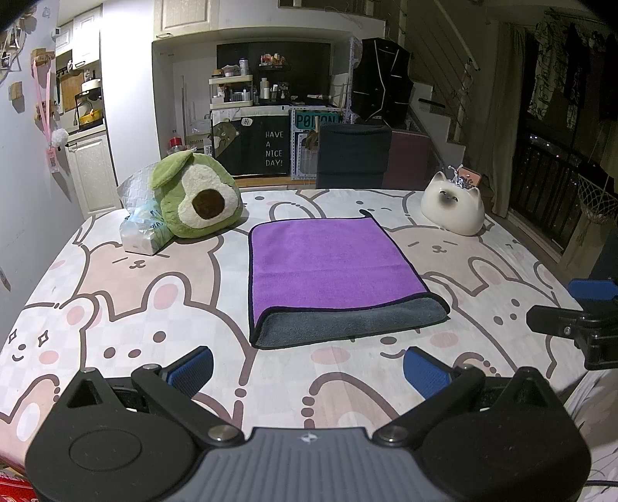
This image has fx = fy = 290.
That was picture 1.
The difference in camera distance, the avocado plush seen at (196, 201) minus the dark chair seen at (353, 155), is -79.2 centimeters.
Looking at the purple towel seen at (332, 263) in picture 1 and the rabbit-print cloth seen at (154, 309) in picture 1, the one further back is the purple towel.
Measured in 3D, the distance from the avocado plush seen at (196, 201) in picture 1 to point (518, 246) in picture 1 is 78.8 centimeters.
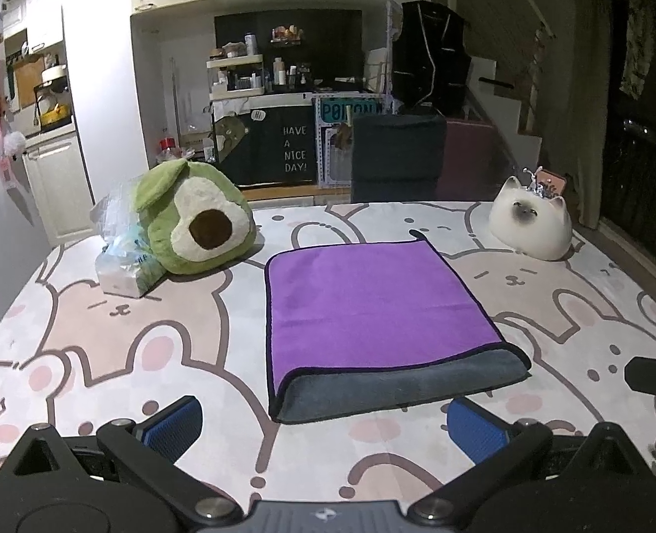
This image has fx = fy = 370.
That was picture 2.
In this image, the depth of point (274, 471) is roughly 29.3 centimeters.
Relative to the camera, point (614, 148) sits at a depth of 228.1 centimeters.
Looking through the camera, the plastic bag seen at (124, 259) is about 49.3 centimeters away.
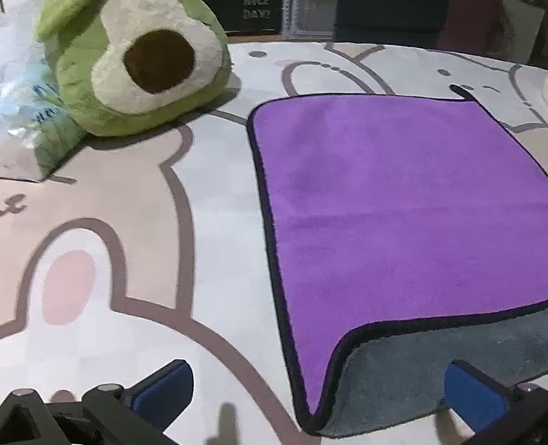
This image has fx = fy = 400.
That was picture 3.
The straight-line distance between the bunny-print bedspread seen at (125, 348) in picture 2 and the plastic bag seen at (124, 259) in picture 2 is 14.1 centimeters.
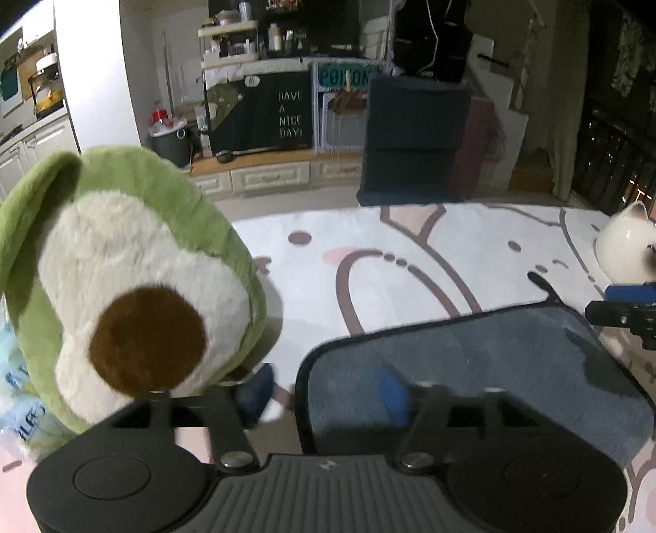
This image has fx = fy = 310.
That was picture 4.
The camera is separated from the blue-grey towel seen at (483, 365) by 20.9 centimeters.
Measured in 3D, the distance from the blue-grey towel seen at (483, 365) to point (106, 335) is 25.0 centimeters.
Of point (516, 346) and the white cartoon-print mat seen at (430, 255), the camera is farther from the white cartoon-print mat seen at (430, 255).
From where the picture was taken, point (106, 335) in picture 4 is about 12.9 centimeters away.
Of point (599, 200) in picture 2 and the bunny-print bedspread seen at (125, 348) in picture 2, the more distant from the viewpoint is point (599, 200) in picture 2.
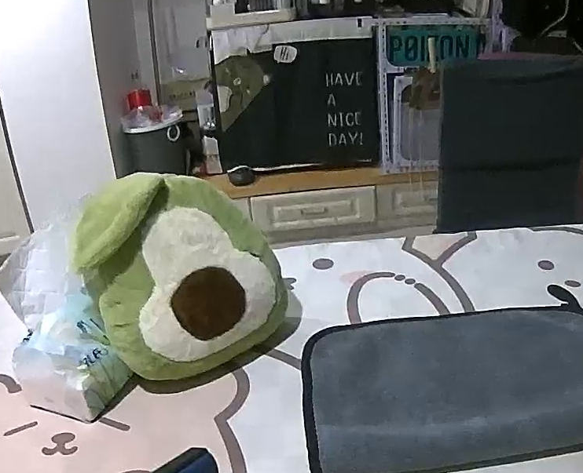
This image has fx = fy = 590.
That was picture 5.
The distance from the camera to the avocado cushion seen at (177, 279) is 50.7 centimeters.
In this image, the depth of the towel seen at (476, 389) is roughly 45.7 centimeters.
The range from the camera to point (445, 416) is 42.9 centimeters.
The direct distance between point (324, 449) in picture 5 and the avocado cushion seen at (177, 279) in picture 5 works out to 20.0 centimeters.
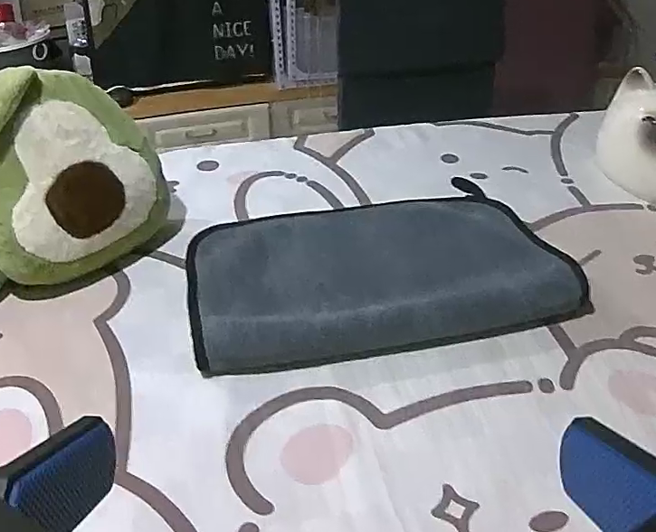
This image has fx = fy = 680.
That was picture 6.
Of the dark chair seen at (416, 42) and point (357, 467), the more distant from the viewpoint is the dark chair seen at (416, 42).
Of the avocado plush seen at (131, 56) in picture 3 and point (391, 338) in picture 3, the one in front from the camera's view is point (391, 338) in picture 3.
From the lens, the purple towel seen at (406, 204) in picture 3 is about 29.1 centimeters away.
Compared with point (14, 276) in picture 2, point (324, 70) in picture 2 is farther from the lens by 144.3 centimeters.
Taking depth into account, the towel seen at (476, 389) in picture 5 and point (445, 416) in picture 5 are 4.5 centimeters apart.
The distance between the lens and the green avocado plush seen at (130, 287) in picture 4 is 13.7 centimeters.
